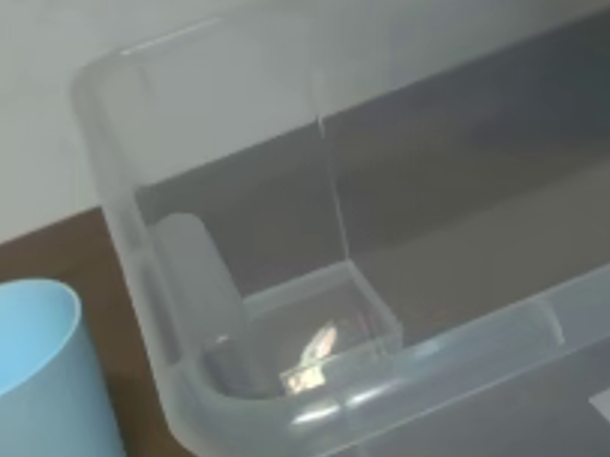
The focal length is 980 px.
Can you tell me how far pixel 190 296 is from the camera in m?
0.223

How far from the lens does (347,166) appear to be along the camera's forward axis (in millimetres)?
457

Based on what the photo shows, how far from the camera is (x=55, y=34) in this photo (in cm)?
57.0

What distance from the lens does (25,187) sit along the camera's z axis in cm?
59.9

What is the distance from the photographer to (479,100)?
1.529 ft

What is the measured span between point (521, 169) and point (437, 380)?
31.8cm

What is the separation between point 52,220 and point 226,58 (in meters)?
0.240

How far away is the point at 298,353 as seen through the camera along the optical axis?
1.388ft

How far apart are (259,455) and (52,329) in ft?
0.639

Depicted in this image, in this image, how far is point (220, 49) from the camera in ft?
1.374

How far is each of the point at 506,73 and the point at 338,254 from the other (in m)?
0.115

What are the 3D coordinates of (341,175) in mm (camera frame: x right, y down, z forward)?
(16, -24, 459)

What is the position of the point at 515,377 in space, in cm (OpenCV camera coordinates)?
(3.9, 2.8, 18.4)

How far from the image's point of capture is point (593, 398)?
206 mm

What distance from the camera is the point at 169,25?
588 millimetres

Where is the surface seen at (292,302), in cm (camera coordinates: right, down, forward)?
(-0.6, 3.5, 45.5)

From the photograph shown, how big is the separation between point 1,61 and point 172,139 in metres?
0.194

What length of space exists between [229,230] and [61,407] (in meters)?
0.147

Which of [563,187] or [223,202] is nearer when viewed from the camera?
[223,202]
